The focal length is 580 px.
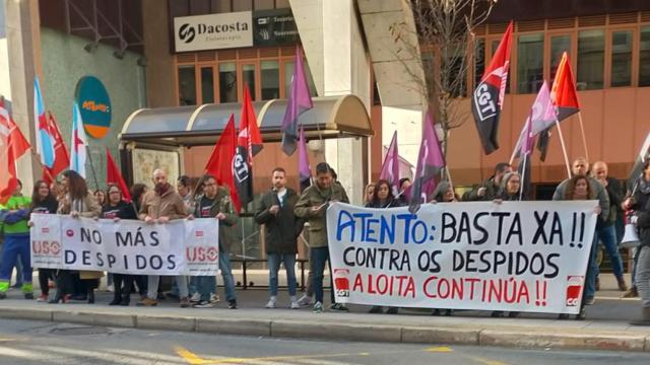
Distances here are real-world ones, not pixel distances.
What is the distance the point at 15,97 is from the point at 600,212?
12699mm

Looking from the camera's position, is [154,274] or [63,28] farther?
[63,28]

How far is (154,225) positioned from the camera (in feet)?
26.0

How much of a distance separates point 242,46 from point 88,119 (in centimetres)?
501

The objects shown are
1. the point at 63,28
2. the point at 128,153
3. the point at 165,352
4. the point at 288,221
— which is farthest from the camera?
the point at 63,28

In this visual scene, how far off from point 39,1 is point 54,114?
9.65 ft

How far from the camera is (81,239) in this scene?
8.28 m

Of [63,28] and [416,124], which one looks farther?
[63,28]

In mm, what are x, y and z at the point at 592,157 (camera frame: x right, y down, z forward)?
(6902, -642, 14852)

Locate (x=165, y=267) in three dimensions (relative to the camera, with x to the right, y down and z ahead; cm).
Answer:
(-220, 117, 793)

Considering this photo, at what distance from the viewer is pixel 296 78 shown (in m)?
7.81

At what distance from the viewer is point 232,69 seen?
17.9 metres

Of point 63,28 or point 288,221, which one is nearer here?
point 288,221

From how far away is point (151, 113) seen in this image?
9.88 metres

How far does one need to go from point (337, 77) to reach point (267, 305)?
6.12 meters

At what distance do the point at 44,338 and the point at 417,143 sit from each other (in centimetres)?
857

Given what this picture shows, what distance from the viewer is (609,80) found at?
48.6ft

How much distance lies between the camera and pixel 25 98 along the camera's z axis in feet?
44.4

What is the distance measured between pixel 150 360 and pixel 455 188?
11074 mm

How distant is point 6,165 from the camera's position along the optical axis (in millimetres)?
8812

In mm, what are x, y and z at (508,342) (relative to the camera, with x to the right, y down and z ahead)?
(1863, 1626, 5852)

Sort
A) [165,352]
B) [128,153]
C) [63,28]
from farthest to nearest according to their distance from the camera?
[63,28]
[128,153]
[165,352]

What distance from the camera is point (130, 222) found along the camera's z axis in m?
8.08
